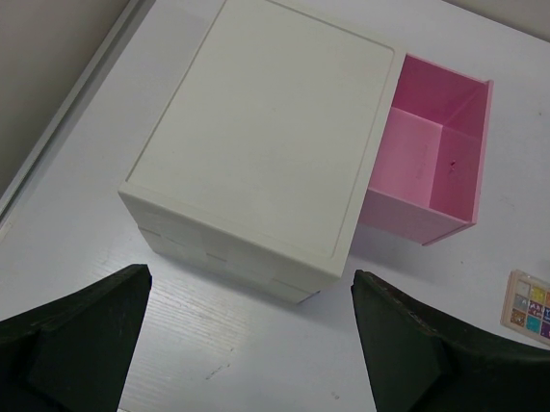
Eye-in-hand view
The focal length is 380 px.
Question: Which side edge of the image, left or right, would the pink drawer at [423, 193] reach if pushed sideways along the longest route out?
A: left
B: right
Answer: A

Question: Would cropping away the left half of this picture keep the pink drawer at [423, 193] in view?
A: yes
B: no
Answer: A

